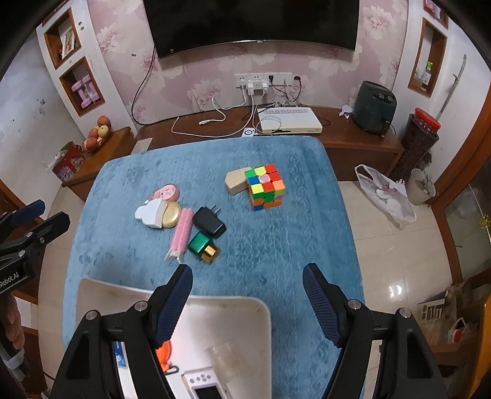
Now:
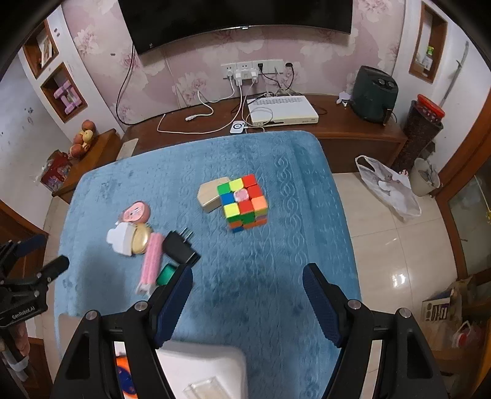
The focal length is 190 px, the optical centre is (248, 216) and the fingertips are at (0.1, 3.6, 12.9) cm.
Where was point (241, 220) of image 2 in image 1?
[263, 198]
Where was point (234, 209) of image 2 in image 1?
[259, 187]
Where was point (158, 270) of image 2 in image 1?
[187, 240]
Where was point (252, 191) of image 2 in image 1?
[272, 176]
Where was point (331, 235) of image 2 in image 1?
[333, 215]
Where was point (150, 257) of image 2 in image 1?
[182, 227]
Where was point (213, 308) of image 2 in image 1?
[236, 271]
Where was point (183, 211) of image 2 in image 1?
[211, 193]
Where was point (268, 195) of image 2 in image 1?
[284, 182]
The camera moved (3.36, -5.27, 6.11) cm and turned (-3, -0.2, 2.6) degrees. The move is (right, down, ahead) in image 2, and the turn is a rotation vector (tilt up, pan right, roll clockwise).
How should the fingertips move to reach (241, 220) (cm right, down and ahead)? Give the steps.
Match in image 1: (263, 198)
Lens distortion: small
Corrected for the turn = (263, 198) rotated by (3, 0.2, -2.6) degrees = (263, 187)
Disparity in y = 187 - 220 = -33 px
Pixels from centre = 187 - 216 = -29 px
Depth = (focal length * move down - pixels from centre * move ahead) / disparity = (190 * (-5.27) - (-29) * 6.11) / (-33) = (-1001.3 - (-177.19)) / (-33) = -824.11 / (-33) = 25.0 cm
Right of the camera = (x - centre x) * depth / focal length = (241 - 248) * 25.0 / 190 = -0.9 cm
Down from the camera = (y - centre y) * depth / focal length = (220 - 216) * 25.0 / 190 = 0.5 cm
From the fingertips = (right, down, depth) - fingertips = (-0.9, 0.5, 25.0) - (0.1, 3.6, 12.9) = (-1.0, -3.1, 12.1) cm
Would closing now pinch that exact spot? no
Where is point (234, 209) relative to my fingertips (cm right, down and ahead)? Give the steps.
Match in image 1: (259, 187)
Lens distortion: small
Corrected for the turn = (259, 187) rotated by (3, 0.2, -2.6) degrees = (258, 176)
Disparity in y = 176 - 209 = -33 px
Pixels from centre = 176 - 216 = -40 px
Depth = (focal length * move down - pixels from centre * move ahead) / disparity = (190 * (-5.27) - (-40) * 6.11) / (-33) = (-1001.3 - (-244.4)) / (-33) = -756.9 / (-33) = 22.9 cm
Right of the camera = (x - centre x) * depth / focal length = (234 - 248) * 22.9 / 190 = -1.7 cm
Down from the camera = (y - centre y) * depth / focal length = (209 - 216) * 22.9 / 190 = -0.8 cm
From the fingertips = (right, down, depth) - fingertips = (-1.7, -0.8, 22.9) - (0.1, 3.6, 12.9) = (-1.8, -4.4, 10.0) cm
Would closing now pinch that exact spot? no
